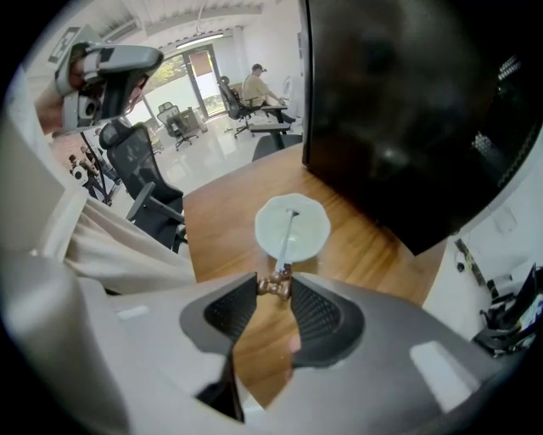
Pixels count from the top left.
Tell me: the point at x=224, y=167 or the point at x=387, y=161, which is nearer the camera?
point at x=387, y=161
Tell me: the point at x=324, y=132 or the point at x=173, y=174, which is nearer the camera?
point at x=324, y=132
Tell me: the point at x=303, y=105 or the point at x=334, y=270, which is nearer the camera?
point at x=334, y=270
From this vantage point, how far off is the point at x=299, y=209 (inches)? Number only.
7.8
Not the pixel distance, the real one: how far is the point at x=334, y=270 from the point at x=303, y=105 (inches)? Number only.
114.0
